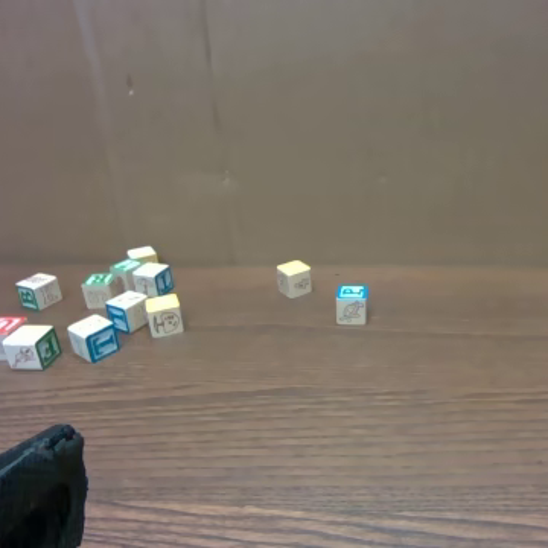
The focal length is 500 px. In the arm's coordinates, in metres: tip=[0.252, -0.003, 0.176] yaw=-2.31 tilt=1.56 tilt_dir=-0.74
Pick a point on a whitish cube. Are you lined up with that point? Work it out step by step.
Whitish cube: pixel (95, 341)
Spot straight below the gripper: below the image
Gap right in the image ≈ -0.233 m
Gap up in the image ≈ 0.311 m
Image right, in the arm's axes = (cos(yaw), sin(yaw)) = (cos(-2.31), sin(-2.31)) = (-0.674, -0.739)
Image up, in the arm's axes = (-sin(yaw), cos(yaw)) = (0.739, -0.674)
Move = gap right × image right + gap up × image up = -0.233 × (-0.674, -0.739) + 0.311 × (0.739, -0.674) = (0.387, -0.037) m
New position = tip + move = (0.252, -0.003) + (0.387, -0.037) = (0.639, -0.040) m
Distance to move = √(0.387² + (-0.037)²) = 0.389 m
Lined up (within 0.02 m)? 0.389 ≥ 0.02, so no
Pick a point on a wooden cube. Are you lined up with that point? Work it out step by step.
Wooden cube: pixel (31, 344)
Spot straight below the gripper: below the image
Gap right in the image ≈ -0.281 m
Gap up in the image ≈ 0.293 m
Image right, in the arm's axes = (cos(yaw), sin(yaw)) = (cos(-2.31), sin(-2.31)) = (-0.674, -0.739)
Image up, in the arm's axes = (-sin(yaw), cos(yaw)) = (0.739, -0.674)
Move = gap right × image right + gap up × image up = -0.281 × (-0.674, -0.739) + 0.293 × (0.739, -0.674) = (0.406, 0.010) m
New position = tip + move = (0.252, -0.003) + (0.406, 0.010) = (0.658, 0.007) m
Distance to move = √(0.406² + 0.010²) = 0.406 m
Lined up (within 0.02 m)? 0.406 ≥ 0.02, so no
